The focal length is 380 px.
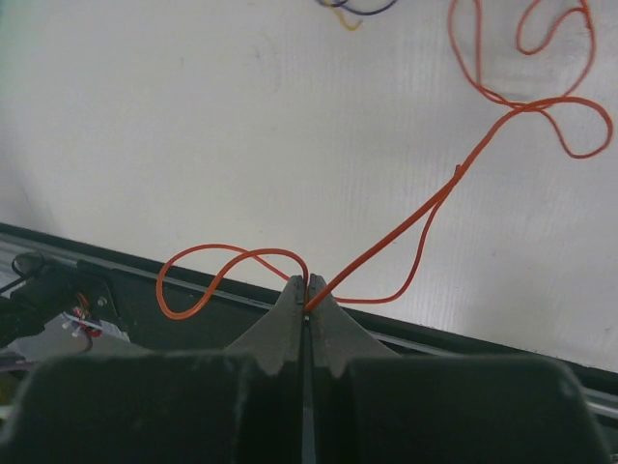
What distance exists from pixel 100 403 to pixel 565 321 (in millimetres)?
354

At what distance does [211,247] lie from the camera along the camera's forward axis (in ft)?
1.368

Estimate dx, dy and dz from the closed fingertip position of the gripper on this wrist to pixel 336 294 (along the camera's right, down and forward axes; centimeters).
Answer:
(2.8, 4.0, 23.1)

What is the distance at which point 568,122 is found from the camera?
24.1 cm

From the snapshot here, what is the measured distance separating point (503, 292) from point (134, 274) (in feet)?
1.435

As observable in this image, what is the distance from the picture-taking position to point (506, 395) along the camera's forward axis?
0.031 metres

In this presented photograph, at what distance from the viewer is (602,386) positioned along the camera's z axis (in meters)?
0.315

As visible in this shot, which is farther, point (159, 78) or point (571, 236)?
point (159, 78)

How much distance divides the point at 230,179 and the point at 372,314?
0.633ft

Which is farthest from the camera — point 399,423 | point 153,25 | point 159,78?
point 159,78

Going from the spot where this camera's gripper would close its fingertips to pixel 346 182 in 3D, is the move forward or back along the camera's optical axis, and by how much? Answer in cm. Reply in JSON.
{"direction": "forward", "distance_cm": 17.1}

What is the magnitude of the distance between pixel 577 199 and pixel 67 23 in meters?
0.468

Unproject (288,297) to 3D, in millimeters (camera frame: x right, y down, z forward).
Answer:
(-7, 19, 118)

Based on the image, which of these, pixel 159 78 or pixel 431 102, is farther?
pixel 159 78

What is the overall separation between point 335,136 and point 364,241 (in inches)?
3.77

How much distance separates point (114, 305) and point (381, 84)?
471mm

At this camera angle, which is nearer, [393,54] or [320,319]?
[320,319]

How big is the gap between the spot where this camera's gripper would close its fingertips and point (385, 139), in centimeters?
18.0

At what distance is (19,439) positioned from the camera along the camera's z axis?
0.030m

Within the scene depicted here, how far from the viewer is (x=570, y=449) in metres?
0.029

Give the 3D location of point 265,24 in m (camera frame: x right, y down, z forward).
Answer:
(-0.035, -0.163, 0.288)

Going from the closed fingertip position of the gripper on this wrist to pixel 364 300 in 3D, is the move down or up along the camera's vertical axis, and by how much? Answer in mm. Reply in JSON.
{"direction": "down", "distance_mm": 44}

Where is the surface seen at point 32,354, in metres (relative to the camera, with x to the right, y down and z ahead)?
(-0.557, 0.235, 0.748)

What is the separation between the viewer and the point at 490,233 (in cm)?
29.3

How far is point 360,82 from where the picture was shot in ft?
0.919

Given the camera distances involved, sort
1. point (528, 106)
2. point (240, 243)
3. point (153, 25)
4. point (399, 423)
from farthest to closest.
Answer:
point (240, 243) > point (153, 25) > point (528, 106) > point (399, 423)

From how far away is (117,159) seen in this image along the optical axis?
1.362 ft
